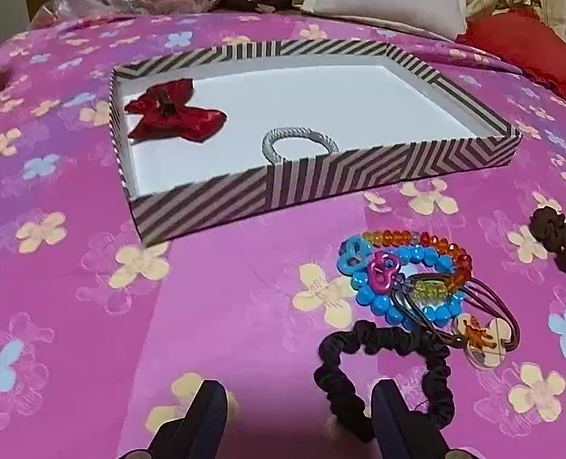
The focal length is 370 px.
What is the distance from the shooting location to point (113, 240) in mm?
213

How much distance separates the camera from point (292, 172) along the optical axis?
21.3cm

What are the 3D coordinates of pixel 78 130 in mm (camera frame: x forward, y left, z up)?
(306, 194, 103)

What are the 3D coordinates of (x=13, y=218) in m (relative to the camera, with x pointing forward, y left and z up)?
(0.226, 0.204, 0.018)

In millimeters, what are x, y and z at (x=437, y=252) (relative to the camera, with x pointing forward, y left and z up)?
(213, -95, -12)

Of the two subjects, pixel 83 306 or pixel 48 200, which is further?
pixel 48 200

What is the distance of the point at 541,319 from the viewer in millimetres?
187

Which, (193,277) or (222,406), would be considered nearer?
(222,406)

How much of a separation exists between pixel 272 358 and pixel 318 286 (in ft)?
0.160

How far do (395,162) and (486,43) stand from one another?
2.236 ft

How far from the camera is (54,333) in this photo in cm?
16.6

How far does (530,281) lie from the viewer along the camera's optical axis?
0.209m

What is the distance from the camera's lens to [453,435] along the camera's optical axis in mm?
139

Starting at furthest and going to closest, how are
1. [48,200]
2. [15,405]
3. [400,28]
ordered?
[400,28] → [48,200] → [15,405]

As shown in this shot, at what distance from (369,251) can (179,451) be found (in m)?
0.144

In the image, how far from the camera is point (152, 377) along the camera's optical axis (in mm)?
155

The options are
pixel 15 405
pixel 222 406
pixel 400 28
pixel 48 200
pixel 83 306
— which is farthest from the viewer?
pixel 400 28

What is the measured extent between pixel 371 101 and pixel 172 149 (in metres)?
0.205

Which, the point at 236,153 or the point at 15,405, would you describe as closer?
the point at 15,405

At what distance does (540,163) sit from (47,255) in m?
0.456

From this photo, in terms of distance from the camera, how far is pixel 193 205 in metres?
0.200

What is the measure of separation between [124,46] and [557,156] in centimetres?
61.7

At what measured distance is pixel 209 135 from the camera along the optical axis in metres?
0.290
